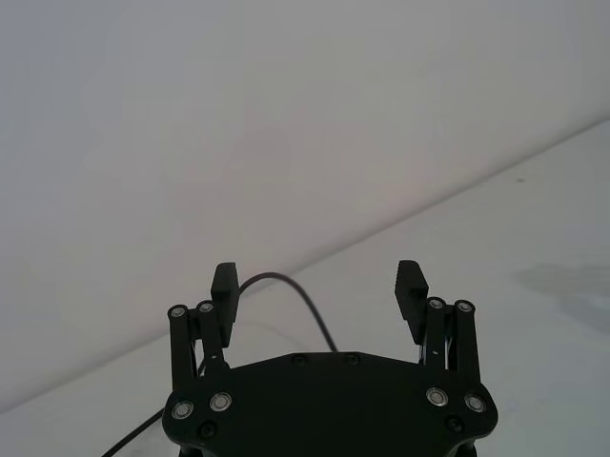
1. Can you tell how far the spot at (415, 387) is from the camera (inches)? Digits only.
4.1
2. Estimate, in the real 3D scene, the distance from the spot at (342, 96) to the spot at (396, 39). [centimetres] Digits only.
8.6
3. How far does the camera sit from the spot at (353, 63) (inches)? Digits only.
14.6
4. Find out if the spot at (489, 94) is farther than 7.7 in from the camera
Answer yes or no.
yes
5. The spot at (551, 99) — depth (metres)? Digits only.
0.538
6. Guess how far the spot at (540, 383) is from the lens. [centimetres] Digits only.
24.8
